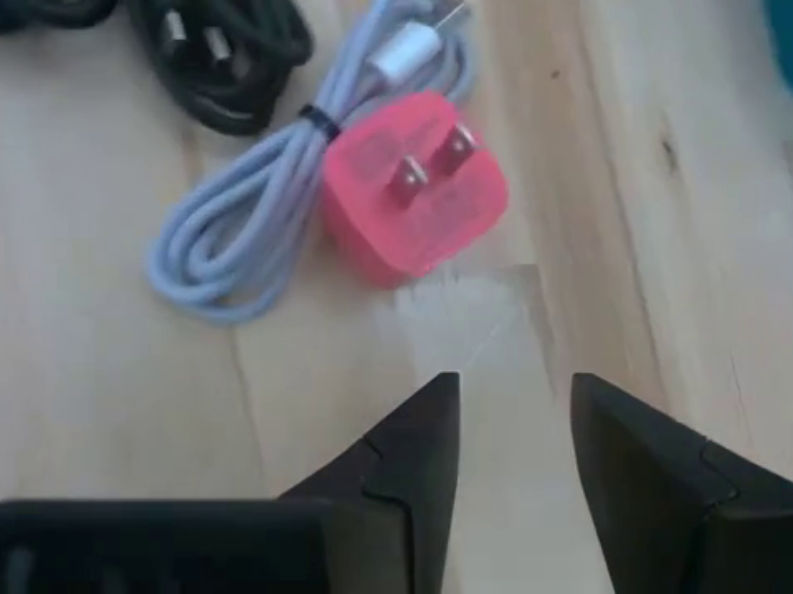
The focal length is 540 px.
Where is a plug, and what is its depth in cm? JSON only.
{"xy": [415, 192], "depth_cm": 11.0}
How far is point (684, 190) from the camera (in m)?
0.184
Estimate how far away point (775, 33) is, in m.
0.200
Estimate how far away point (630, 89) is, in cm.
18.1
